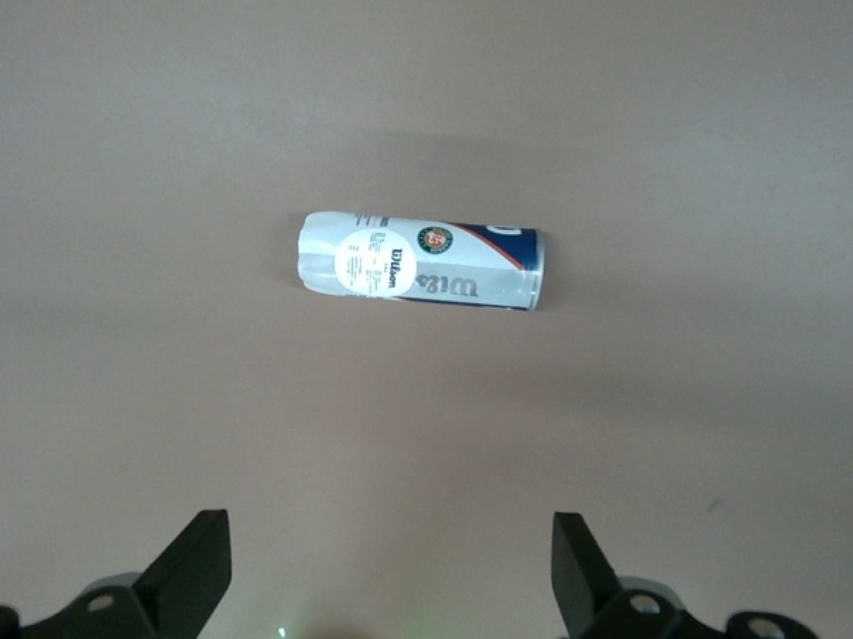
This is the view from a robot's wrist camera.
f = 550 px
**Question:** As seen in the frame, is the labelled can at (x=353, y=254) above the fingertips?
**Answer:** yes

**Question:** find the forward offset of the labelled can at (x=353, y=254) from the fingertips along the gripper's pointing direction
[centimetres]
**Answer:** 31.4 cm

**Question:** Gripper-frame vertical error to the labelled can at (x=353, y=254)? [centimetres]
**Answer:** up by 10.6 cm

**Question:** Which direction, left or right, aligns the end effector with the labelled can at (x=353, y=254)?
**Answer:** left

